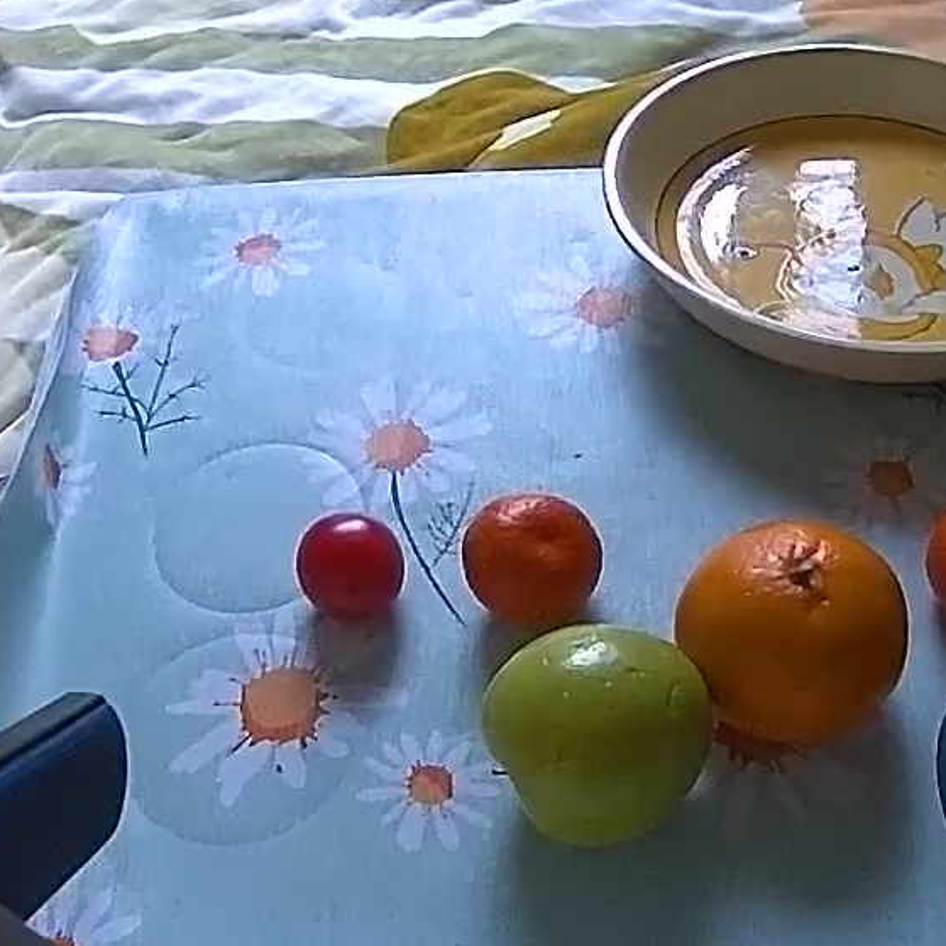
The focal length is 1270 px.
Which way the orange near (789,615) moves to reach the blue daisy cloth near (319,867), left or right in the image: left.
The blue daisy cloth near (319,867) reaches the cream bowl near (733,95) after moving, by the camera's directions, 14 centimetres right, 25 centimetres up and 20 centimetres forward.
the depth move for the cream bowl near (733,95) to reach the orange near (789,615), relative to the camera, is closer
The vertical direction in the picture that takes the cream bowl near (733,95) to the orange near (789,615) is down.
